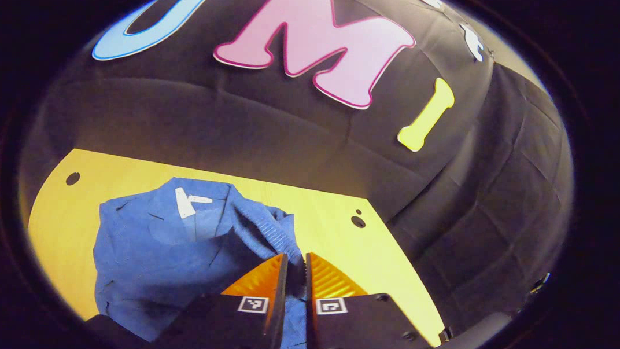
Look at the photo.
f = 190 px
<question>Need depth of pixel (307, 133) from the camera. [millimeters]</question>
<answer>about 429 mm</answer>
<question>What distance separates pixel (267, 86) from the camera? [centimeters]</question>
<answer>about 33.5 cm</answer>
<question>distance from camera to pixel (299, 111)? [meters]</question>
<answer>about 0.384 m</answer>
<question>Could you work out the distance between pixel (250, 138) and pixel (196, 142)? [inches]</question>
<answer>about 5.4 in</answer>
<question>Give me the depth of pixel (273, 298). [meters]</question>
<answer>about 0.074 m</answer>
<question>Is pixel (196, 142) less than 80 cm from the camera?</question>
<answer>yep</answer>
